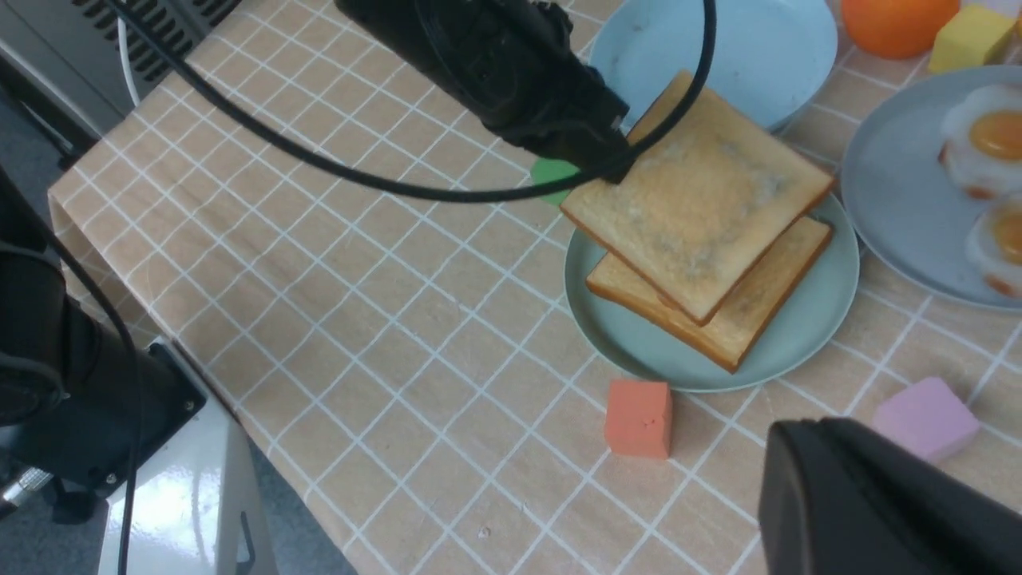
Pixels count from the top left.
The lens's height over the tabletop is 43.4 cm.
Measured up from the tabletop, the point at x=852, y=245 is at 1.7 cm.
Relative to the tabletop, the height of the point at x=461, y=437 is 0.0 cm.
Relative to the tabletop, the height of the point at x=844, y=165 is 2.0 cm.
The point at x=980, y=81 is 1.7 cm above the tabletop.
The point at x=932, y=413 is 3.4 cm above the tabletop.
